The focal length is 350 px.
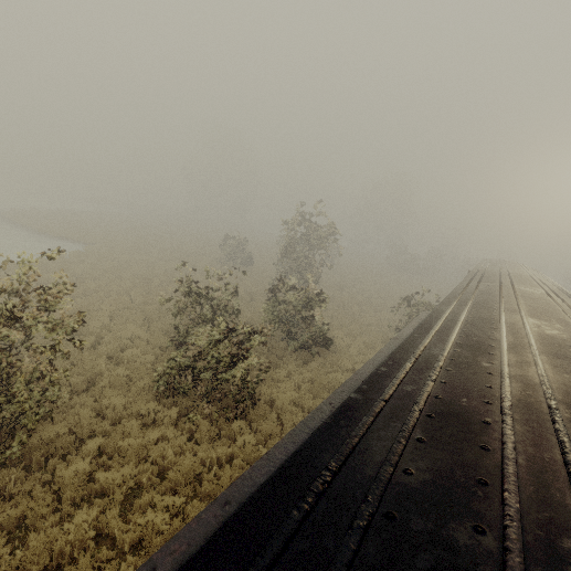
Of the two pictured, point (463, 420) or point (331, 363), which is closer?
point (463, 420)

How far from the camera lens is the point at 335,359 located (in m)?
15.6

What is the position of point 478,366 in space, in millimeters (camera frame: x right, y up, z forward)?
(1838, -765, 3288)

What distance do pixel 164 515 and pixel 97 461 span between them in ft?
7.66

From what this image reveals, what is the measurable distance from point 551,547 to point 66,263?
24.9 metres

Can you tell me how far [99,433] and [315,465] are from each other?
955 centimetres

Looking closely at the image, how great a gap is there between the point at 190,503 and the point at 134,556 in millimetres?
1233

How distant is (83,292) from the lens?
17968 millimetres

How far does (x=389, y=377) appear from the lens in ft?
9.86

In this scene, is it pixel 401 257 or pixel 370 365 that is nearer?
pixel 370 365

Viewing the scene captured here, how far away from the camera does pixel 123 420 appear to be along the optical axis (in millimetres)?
9796

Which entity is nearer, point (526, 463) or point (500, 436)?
point (526, 463)

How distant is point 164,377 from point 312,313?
6.42 meters

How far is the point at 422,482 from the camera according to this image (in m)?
1.70

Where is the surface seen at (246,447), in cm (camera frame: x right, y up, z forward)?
(-98, -417, 913)

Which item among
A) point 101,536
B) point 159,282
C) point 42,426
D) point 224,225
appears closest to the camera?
point 101,536

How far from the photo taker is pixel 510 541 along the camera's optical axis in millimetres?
1332

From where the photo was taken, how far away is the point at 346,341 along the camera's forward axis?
18.5 metres

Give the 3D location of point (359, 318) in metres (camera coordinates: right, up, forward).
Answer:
(4.89, -2.17, 23.01)

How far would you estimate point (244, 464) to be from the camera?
8951 mm

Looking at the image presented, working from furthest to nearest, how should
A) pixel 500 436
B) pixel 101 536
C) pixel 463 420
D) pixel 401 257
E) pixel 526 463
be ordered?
pixel 401 257 > pixel 101 536 > pixel 463 420 > pixel 500 436 > pixel 526 463
